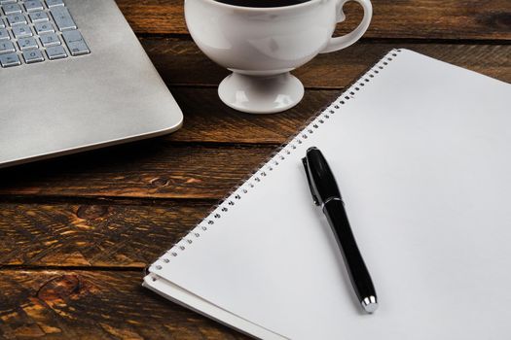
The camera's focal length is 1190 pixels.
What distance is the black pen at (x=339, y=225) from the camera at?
About 728 millimeters

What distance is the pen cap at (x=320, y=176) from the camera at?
About 766 millimeters

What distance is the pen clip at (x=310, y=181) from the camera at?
About 773 millimeters

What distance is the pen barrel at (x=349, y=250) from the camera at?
About 710 millimeters

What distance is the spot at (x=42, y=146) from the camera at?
About 776 millimeters

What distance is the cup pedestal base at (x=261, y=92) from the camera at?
About 863 millimeters

